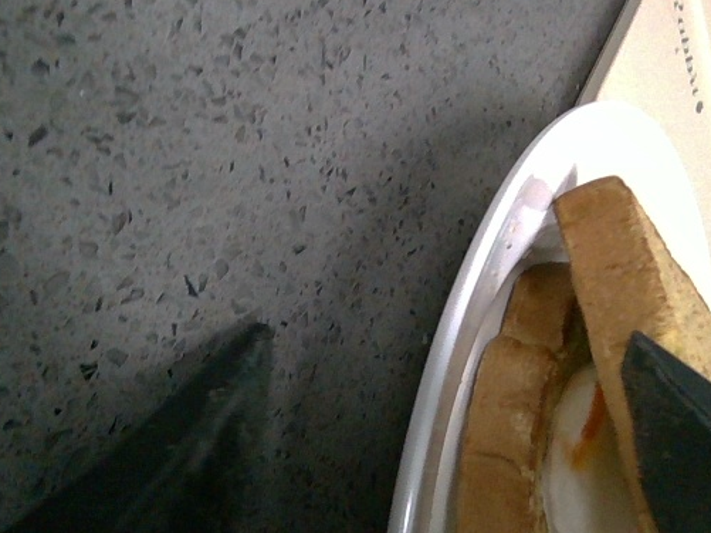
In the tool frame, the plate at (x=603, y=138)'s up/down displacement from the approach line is seventeen millimetres up.
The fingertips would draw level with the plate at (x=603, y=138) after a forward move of sixty-three millimetres.
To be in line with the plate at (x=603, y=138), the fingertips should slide forty-six millimetres to the right.
